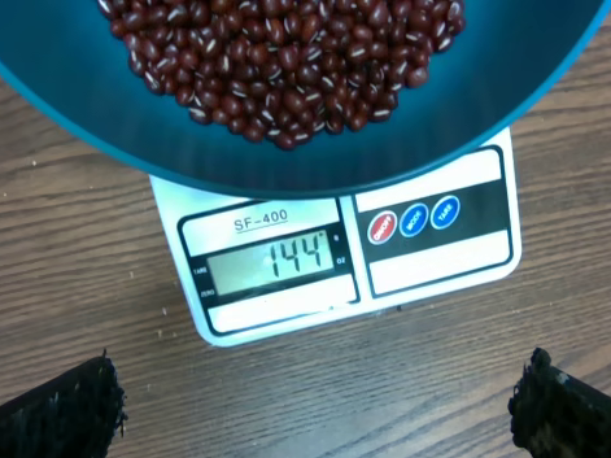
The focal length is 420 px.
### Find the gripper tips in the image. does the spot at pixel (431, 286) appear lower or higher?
The spot at pixel (431, 286) is higher in the image.

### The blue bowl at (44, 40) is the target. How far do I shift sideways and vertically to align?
0.073 metres to the left and 0.070 metres up, then it's aligned.

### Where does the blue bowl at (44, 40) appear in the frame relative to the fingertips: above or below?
In the frame, the blue bowl at (44, 40) is above the fingertips.

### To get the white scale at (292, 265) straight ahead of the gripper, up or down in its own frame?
In the gripper's frame, pointing straight at the white scale at (292, 265) requires the gripper to move down.

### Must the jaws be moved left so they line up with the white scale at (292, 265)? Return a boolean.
True

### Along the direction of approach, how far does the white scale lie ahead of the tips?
That'd be 0.089 metres.

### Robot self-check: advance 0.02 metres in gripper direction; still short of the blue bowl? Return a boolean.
True

